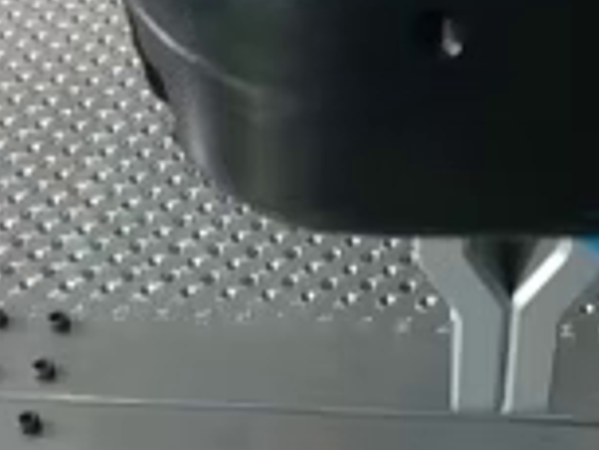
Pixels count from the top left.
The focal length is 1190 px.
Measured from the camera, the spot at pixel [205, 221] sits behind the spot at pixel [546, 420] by 10.1 cm.
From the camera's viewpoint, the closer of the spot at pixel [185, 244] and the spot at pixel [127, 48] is the spot at pixel [185, 244].
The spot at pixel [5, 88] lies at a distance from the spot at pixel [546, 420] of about 37.7 cm.
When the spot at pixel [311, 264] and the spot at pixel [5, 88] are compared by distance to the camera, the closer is the spot at pixel [311, 264].
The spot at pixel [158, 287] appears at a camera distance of 60.4 cm.
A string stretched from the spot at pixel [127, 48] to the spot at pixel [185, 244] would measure 17.2 cm.
